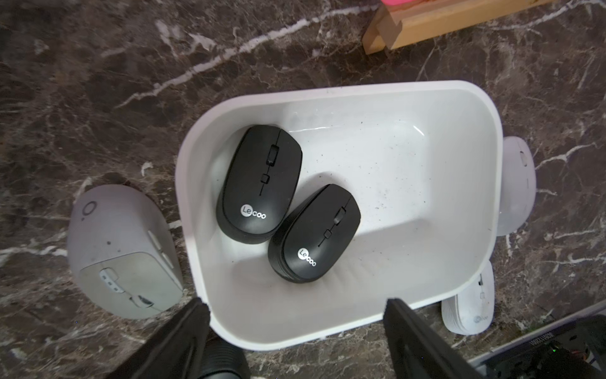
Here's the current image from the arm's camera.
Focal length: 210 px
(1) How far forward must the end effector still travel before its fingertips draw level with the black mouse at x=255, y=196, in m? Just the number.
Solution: 0.089
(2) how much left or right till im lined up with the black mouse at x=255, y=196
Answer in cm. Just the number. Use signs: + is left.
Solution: 3.3
